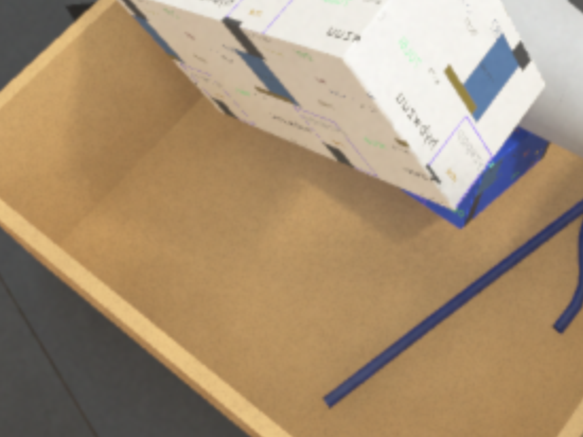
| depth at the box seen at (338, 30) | 0.334 meters |
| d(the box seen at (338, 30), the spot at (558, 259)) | 0.235 meters |
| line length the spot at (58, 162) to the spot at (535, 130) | 0.246 meters |
